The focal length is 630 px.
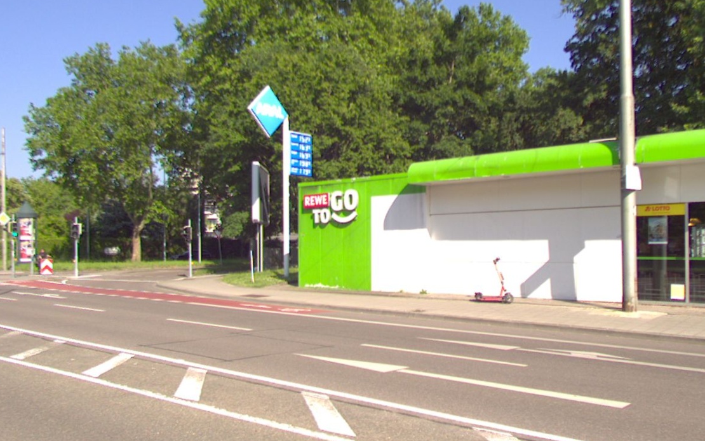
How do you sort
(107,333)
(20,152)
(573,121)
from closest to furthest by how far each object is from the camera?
(107,333), (573,121), (20,152)

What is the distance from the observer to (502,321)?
46.1ft

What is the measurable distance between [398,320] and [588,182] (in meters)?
6.16

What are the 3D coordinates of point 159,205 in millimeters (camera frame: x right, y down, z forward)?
(-16772, -1222, 56103)

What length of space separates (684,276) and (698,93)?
53.7 feet

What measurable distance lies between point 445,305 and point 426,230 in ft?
10.5

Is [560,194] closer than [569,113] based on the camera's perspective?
Yes

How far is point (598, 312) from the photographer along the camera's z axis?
568 inches

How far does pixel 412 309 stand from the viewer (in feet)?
53.8

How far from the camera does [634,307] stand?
559 inches

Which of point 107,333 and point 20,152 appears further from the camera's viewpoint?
point 20,152

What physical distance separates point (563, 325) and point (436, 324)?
8.94 ft

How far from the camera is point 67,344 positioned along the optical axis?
1027 centimetres

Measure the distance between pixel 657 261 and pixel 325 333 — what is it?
29.9 ft

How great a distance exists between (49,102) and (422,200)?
45412 mm

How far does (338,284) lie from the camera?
72.4 feet

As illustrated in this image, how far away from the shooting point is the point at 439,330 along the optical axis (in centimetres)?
1275

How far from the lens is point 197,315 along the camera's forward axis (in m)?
15.5

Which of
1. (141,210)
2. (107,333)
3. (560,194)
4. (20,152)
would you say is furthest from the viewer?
(141,210)

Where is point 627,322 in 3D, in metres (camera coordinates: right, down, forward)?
(5.78, 2.09, 13.03)

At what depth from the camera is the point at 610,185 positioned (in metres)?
15.9

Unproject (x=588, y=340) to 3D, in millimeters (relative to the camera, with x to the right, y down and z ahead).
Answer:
(4282, 2104, 11244)

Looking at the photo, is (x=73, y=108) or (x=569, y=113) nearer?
(x=569, y=113)
